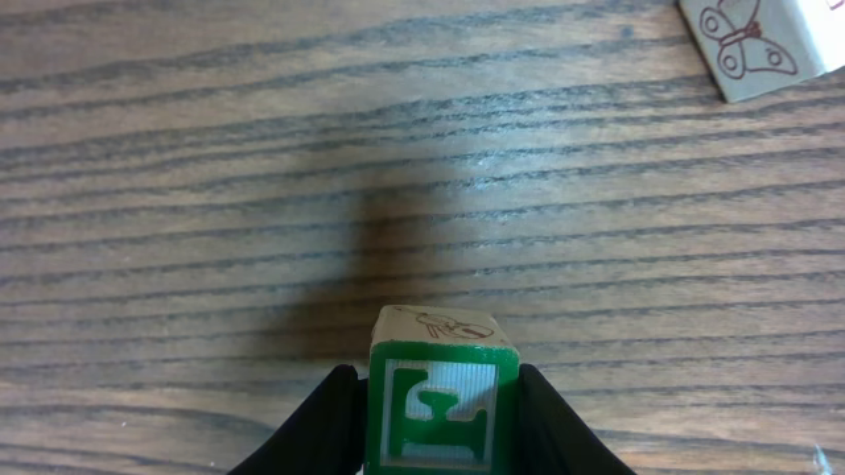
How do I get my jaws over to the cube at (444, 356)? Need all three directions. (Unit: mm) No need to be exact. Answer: Right by 5 millimetres, up by 18 millimetres and back by 9 millimetres
